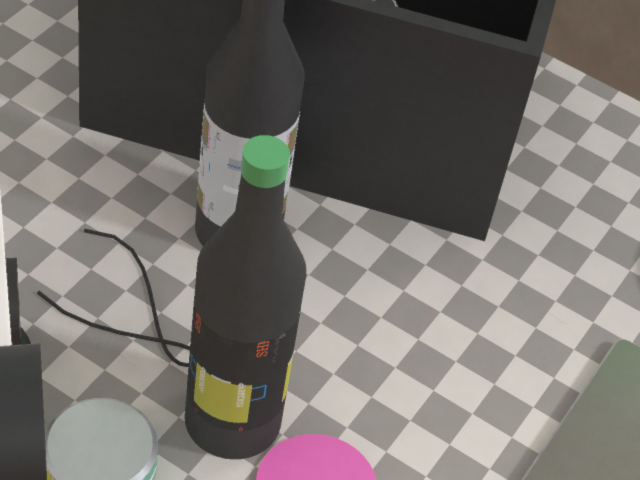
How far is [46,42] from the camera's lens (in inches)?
56.40

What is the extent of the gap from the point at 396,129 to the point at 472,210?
0.106 m

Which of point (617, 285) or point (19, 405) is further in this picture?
point (617, 285)

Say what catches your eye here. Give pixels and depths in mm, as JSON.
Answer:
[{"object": "bottle", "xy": [246, 314], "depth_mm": 1018}]

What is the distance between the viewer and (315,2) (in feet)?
3.892

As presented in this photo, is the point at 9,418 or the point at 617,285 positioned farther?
the point at 617,285

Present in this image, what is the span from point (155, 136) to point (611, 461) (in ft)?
1.607

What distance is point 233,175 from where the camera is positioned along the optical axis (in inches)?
47.41

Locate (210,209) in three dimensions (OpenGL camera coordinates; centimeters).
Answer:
(-9.1, 2.5, -124.8)

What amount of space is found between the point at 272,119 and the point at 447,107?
0.157 meters

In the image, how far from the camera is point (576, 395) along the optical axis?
1.232 meters

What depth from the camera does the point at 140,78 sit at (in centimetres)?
130.0

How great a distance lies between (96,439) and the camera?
3.649 ft

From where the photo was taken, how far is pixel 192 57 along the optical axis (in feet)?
4.151

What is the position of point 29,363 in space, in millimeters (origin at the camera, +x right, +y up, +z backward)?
(-120, -51, -621)

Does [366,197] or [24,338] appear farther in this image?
[366,197]

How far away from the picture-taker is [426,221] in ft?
4.372

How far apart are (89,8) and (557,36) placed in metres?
0.806
